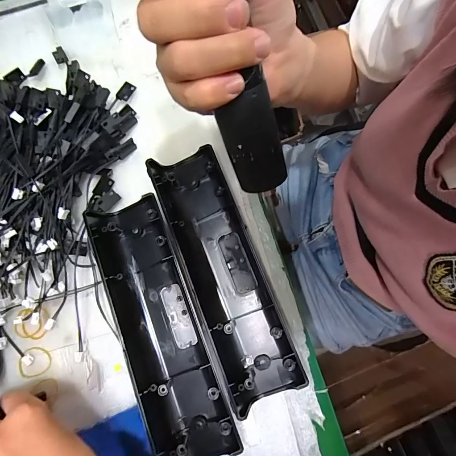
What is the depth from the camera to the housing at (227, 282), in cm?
28.6
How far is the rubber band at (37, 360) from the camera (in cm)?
28.7
